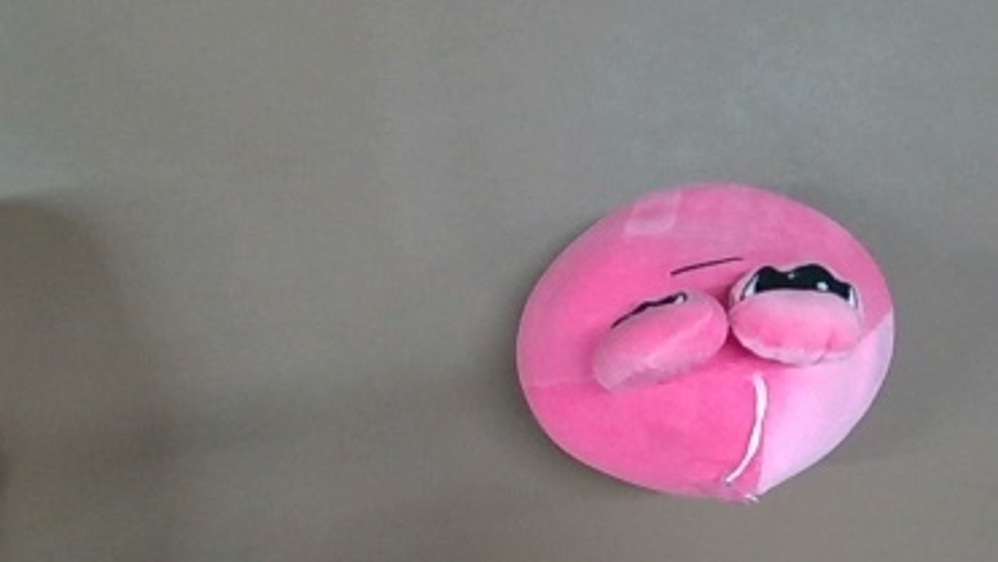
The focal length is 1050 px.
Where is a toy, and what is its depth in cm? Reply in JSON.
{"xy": [706, 342], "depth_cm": 43.0}
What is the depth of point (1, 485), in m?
0.63
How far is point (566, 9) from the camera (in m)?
0.58
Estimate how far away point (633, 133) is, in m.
0.59
